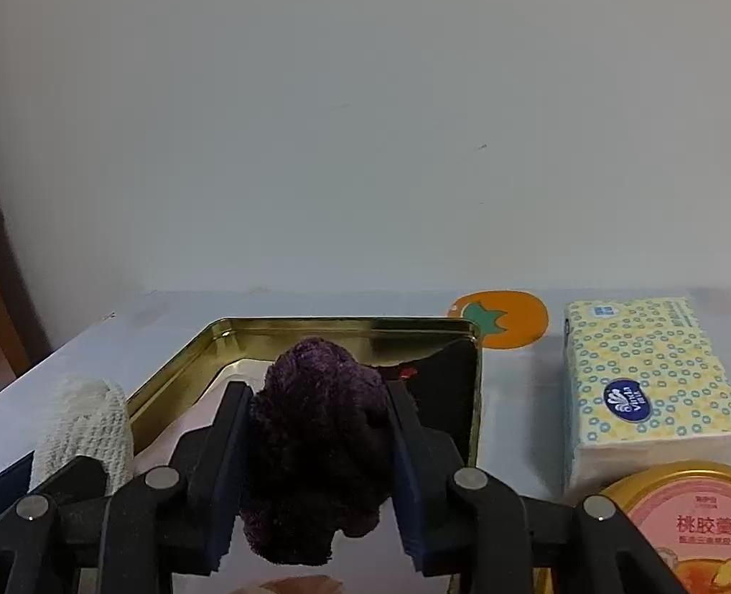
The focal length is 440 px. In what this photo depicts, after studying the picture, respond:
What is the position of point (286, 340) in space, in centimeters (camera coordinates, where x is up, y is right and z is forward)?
(-3.2, -5.8, 31.8)

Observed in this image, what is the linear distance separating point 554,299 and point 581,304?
117 mm

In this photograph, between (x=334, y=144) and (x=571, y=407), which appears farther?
(x=334, y=144)

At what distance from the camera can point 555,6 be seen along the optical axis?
0.274 metres

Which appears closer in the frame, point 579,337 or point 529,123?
point 579,337

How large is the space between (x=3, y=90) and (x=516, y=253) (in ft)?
2.580

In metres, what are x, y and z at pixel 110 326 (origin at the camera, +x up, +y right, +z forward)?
(-0.037, -0.300, 0.460)

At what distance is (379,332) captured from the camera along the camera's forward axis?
294mm

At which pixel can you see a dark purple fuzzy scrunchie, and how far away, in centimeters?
(318, 454), 10.3 centimeters

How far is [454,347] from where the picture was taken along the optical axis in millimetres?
242

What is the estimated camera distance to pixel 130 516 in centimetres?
6.2

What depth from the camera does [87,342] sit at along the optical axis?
428mm

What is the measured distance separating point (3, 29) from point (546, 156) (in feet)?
2.601

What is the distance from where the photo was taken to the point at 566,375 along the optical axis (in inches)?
9.57

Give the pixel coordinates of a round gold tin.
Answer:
(724, 554)

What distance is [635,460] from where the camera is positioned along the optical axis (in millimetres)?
156

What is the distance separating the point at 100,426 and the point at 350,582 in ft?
0.410

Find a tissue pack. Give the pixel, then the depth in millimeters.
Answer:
(652, 389), 174 millimeters

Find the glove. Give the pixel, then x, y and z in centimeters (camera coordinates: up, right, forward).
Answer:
[88,432], at (-5.4, -10.4, 13.9)

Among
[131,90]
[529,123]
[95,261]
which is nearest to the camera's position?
[529,123]

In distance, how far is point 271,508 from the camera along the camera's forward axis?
0.099m
